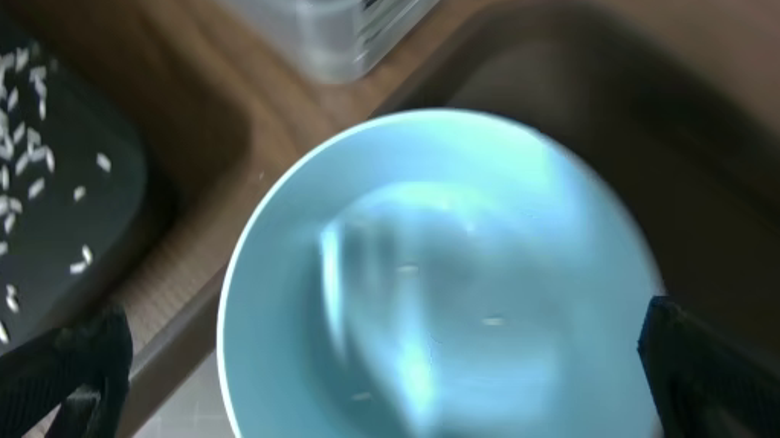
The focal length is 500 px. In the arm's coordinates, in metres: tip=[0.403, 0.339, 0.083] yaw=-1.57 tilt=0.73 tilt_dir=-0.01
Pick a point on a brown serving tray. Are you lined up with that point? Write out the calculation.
Brown serving tray: at (762, 234)
Spot straight below the gripper: (385, 329)
Gap right in the image ≈ 0.145 m
Gap up in the image ≈ 0.036 m
Image right, in the arm's axes = (cos(yaw), sin(yaw)) = (cos(-1.57), sin(-1.57)) = (0.001, -1.000)
Image up, in the arm's axes = (-sin(yaw), cos(yaw)) = (1.000, 0.001)
Move = gap right × image right + gap up × image up = 0.145 × (0.001, -1.000) + 0.036 × (1.000, 0.001) = (0.036, -0.145) m
New position = tip + move = (0.403, 0.339) + (0.036, -0.145) = (0.439, 0.194) m
Length of the move = √(0.036² + (-0.145)²) = 0.149 m
Lined up (within 0.02 m)? 0.149 ≥ 0.02, so no
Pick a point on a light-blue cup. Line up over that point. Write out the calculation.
Light-blue cup: at (443, 286)
Spot straight below the gripper: (385, 329)
Gap right in the image ≈ 0.020 m
Gap up in the image ≈ 0.015 m
Image right, in the arm's axes = (cos(yaw), sin(yaw)) = (cos(-1.57), sin(-1.57)) = (0.001, -1.000)
Image up, in the arm's axes = (-sin(yaw), cos(yaw)) = (1.000, 0.001)
Move = gap right × image right + gap up × image up = 0.020 × (0.001, -1.000) + 0.015 × (1.000, 0.001) = (0.015, -0.020) m
New position = tip + move = (0.403, 0.339) + (0.015, -0.020) = (0.418, 0.319) m
Length of the move = √(0.015² + (-0.020)²) = 0.025 m
Lined up to begin with (within 0.02 m)? 0.025 ≥ 0.02, so no
